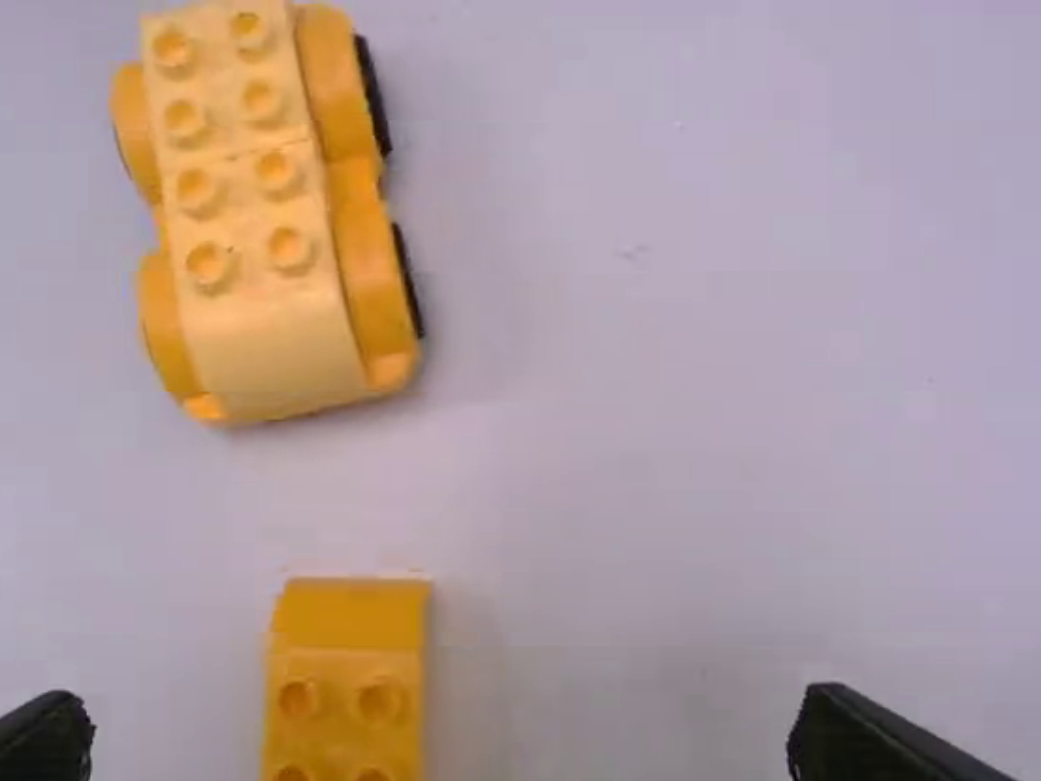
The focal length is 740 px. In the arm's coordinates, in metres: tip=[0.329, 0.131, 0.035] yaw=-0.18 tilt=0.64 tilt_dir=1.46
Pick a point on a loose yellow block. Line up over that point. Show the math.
Loose yellow block: pixel (347, 755)
Going straight down, the gripper lands at: (466, 673)
Gap right in the picture: about -0.023 m
Gap up in the picture: about -0.013 m
Picture right, in the arm's axes = (cos(yaw), sin(yaw)) = (cos(-0.18), sin(-0.18)) = (0.984, -0.179)
Picture up, in the arm's axes = (-sin(yaw), cos(yaw)) = (0.179, 0.984)
Move = gap right * picture right + gap up * picture up = -0.023 * (0.984, -0.179) + (-0.013) * (0.179, 0.984) = (-0.025, -0.009) m
New position = tip + move = (0.329, 0.131) + (-0.025, -0.009) = (0.304, 0.122) m
Length of the move = sqrt((-0.025)^2 + (-0.009)^2) = 0.027 m
Lined up before moving (within 0.02 m)? 0.027 >= 0.02, so no
